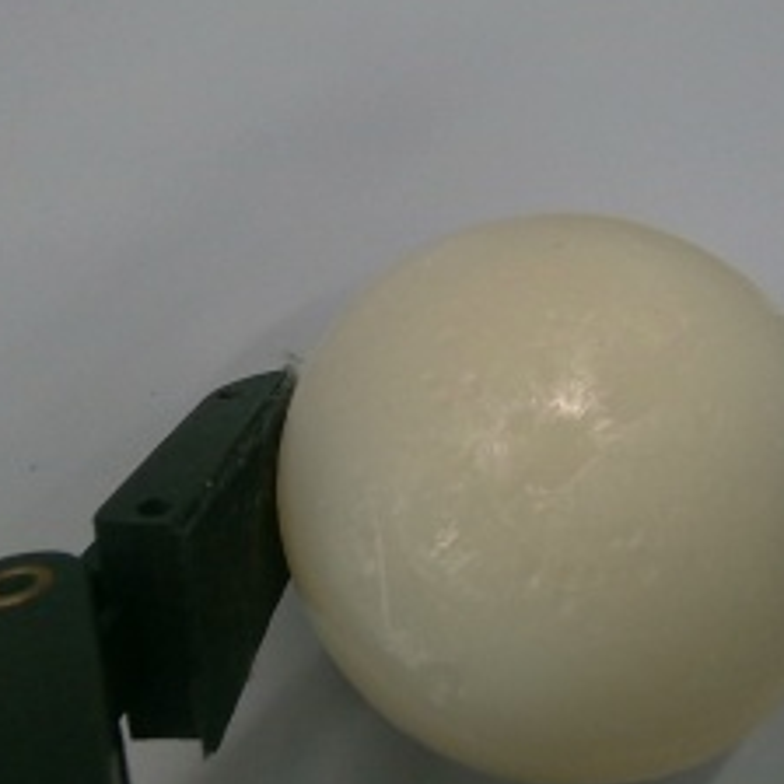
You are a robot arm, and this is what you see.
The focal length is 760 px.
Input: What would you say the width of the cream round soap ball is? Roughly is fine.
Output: around 6cm
